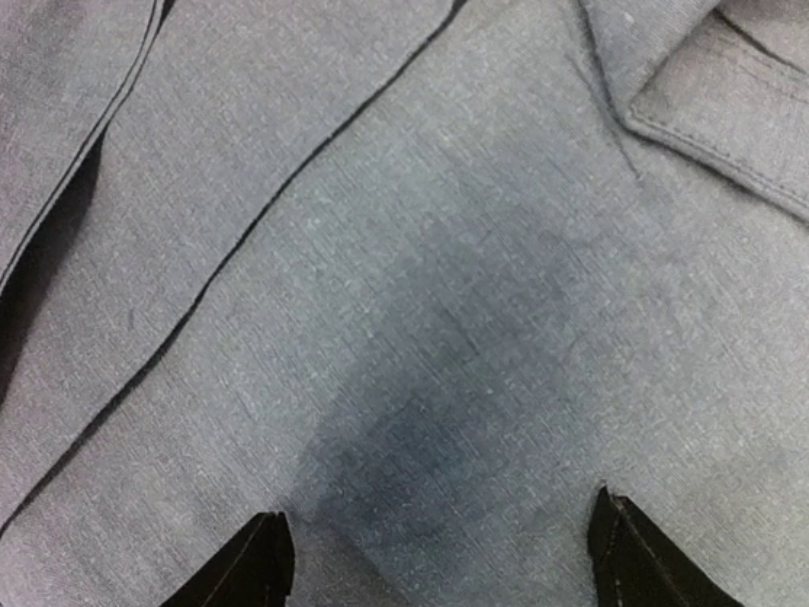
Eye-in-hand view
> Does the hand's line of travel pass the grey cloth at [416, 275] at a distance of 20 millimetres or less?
nope
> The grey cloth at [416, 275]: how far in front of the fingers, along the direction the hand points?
1.1 inches
